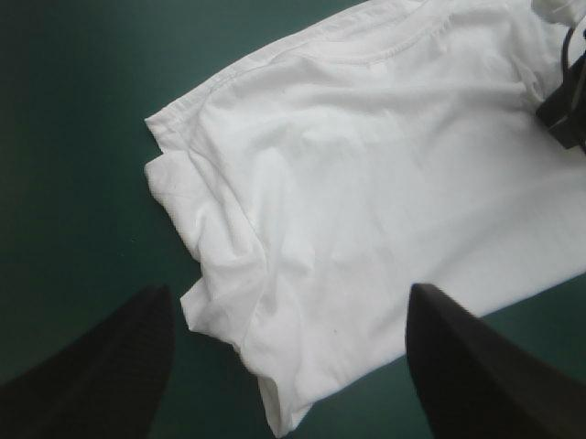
[request] Which way should I jog the tool to line it up with the white cloth at <369, 157>, left or right?
A. left
B. right
[reply] B
[request] Along the line the hand is pointing, how far ahead of the fingertips does the white cloth at <369, 157> lie?
A. 1116 mm
B. 2221 mm
C. 560 mm
D. 281 mm
[reply] D
